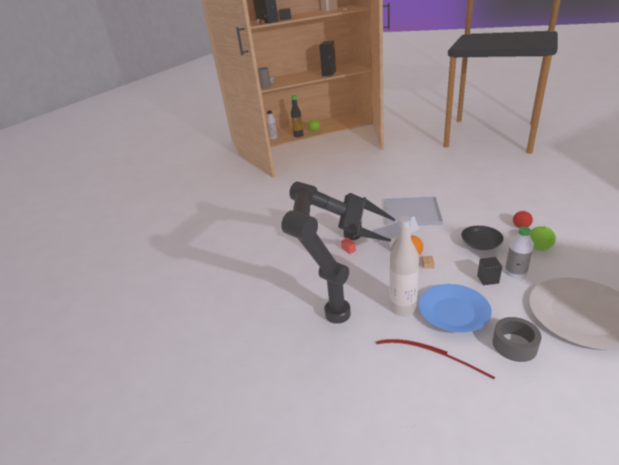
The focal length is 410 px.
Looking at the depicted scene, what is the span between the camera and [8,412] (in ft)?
3.413

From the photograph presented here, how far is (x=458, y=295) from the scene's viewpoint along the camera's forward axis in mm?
1204

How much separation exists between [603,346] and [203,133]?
237.5 cm

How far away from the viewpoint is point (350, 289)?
128.8 cm

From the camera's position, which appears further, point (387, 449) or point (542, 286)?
point (542, 286)

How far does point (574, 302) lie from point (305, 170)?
1280 mm

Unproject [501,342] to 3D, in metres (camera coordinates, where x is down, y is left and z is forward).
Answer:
(0.269, -0.469, 1.010)

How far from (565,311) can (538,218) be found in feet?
1.590

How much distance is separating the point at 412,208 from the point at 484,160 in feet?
1.812

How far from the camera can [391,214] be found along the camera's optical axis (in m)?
1.622

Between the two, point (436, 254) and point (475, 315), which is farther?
point (436, 254)

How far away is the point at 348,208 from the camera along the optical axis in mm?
1242

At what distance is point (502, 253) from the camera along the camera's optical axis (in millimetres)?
1354

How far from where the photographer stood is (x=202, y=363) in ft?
3.632

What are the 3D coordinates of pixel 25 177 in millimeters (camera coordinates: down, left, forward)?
(-318, 1631, 2380)

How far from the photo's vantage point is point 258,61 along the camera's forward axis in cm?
235.5

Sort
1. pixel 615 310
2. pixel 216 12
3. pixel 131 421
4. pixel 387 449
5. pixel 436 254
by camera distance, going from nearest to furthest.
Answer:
pixel 387 449, pixel 131 421, pixel 615 310, pixel 436 254, pixel 216 12
